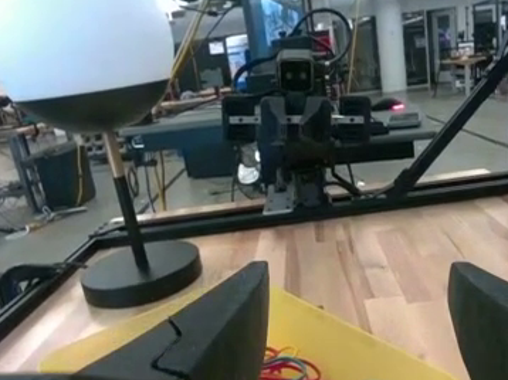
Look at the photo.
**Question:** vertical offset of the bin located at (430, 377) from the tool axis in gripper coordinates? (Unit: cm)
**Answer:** 12.9 down

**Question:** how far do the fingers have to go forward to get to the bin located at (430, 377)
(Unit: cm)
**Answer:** 11.5

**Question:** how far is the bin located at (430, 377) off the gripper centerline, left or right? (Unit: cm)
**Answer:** 5.3 right

